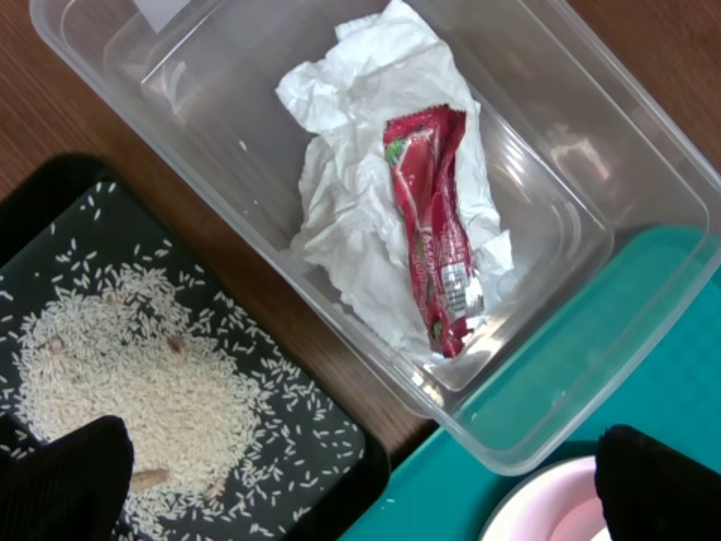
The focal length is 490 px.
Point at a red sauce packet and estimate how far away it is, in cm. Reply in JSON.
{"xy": [422, 134], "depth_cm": 27.3}
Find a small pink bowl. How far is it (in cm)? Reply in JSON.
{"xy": [550, 511], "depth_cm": 33.3}
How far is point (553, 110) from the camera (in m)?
0.309
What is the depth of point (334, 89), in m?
0.302
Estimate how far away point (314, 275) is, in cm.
29.3
